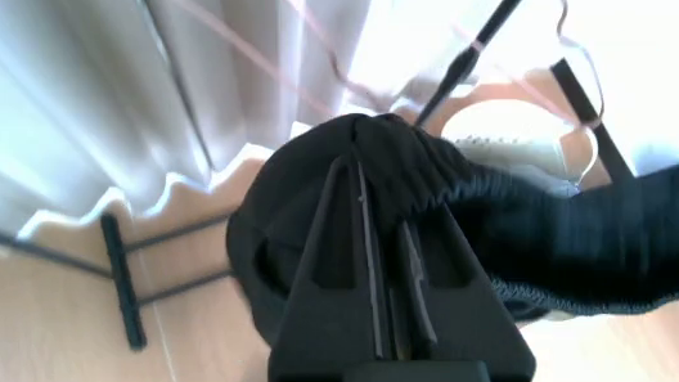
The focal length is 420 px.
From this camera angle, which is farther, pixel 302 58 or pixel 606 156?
pixel 606 156

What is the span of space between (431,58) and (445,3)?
282 millimetres

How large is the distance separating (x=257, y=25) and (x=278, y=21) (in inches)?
1.59

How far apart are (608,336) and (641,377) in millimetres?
154

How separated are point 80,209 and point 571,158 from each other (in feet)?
4.72

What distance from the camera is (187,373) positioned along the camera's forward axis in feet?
3.88

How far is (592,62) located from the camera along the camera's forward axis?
5.049ft

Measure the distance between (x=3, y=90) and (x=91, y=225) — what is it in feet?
2.20

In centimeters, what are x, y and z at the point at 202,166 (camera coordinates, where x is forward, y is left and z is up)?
(119.0, 38.8, 7.0)

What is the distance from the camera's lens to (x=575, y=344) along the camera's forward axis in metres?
1.37

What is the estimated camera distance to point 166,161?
1183mm

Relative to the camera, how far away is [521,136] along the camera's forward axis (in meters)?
1.34

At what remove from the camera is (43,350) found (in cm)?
114.9

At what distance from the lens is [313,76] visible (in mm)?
1090

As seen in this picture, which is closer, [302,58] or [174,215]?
[302,58]

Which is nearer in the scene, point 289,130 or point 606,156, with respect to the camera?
point 289,130

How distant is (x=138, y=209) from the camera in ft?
4.17

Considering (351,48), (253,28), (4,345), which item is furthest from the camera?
(4,345)

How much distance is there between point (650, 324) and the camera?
1.43 metres

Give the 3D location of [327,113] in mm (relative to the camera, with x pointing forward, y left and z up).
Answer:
(1262, 37, 233)

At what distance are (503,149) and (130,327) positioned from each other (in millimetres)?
1276

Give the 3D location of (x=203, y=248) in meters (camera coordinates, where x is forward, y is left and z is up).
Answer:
(1.293, 0.416, -0.177)

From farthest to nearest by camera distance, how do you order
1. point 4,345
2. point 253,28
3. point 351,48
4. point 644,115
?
point 644,115 → point 4,345 → point 351,48 → point 253,28
